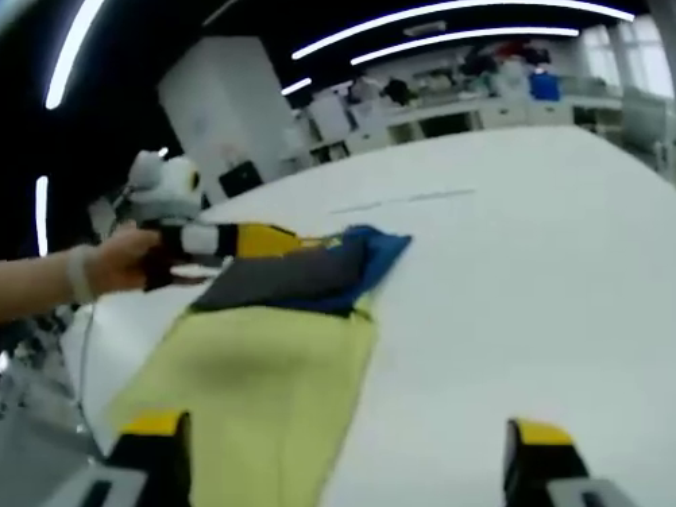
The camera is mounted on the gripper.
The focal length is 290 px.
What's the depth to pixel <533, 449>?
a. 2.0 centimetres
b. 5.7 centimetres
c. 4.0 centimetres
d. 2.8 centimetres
b
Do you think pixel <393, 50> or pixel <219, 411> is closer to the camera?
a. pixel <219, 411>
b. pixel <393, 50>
a
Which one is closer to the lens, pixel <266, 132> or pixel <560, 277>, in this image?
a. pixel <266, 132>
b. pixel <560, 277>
b
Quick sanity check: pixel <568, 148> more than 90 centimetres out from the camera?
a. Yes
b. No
b
